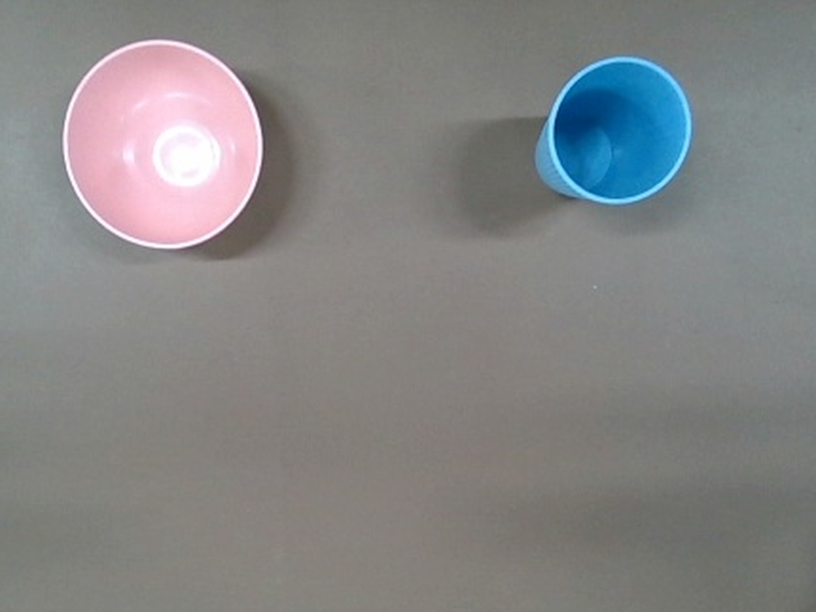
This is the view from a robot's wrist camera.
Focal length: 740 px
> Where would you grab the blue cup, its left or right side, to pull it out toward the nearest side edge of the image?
right
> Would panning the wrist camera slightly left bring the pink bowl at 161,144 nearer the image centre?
yes
